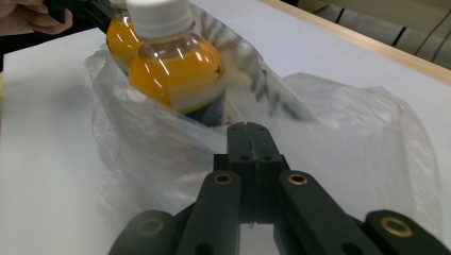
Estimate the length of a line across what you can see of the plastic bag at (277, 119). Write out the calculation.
Physical size ≈ 38.2 cm
Opposite edges: (93, 117), (419, 121)
Size in the image = sqrt((419 - 93)^2 + (121 - 117)^2) = 326 px
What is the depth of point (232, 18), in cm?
45.7
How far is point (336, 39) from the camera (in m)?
0.377
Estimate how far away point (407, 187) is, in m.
0.203
